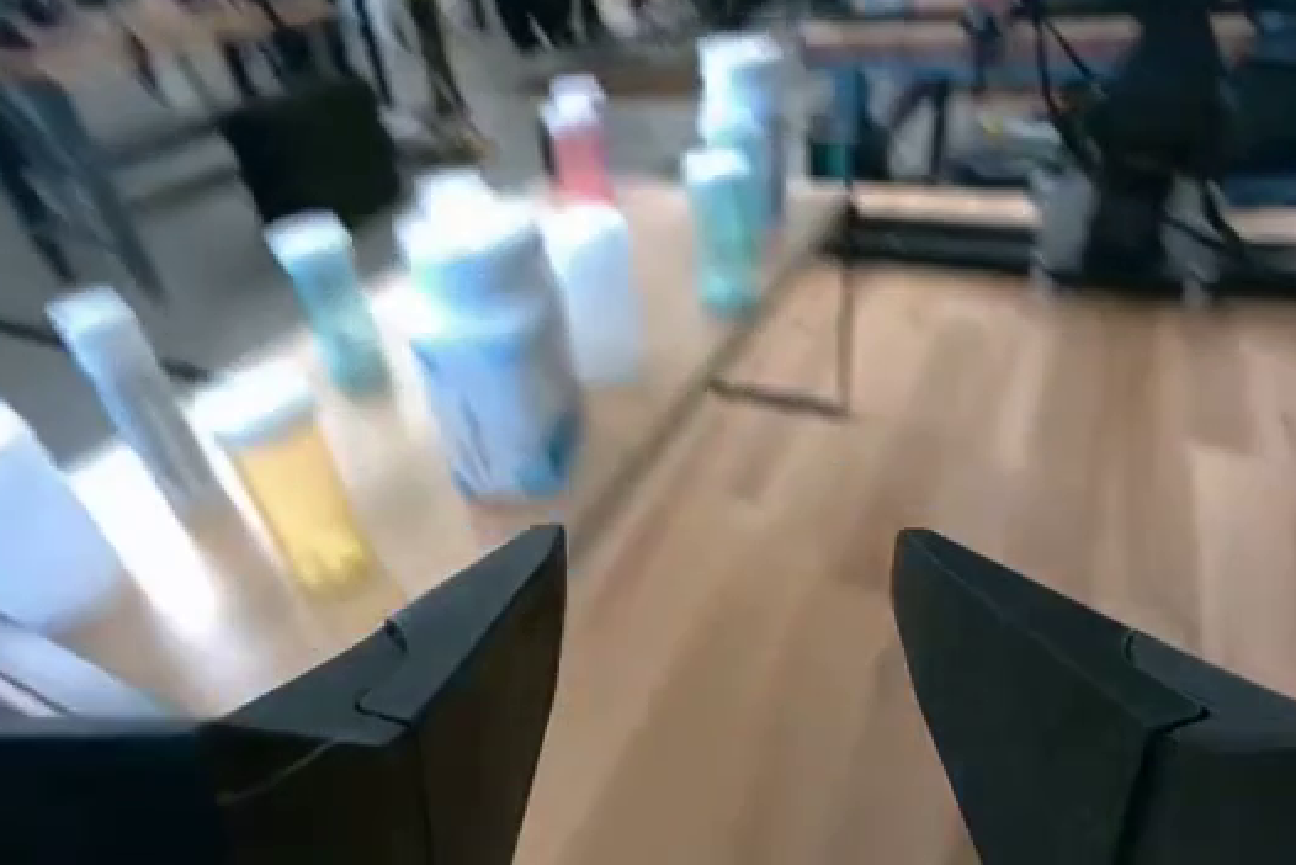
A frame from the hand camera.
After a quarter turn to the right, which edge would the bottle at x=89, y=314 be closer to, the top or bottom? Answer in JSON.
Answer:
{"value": "top"}
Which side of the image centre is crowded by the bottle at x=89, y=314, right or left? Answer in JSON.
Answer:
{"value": "left"}
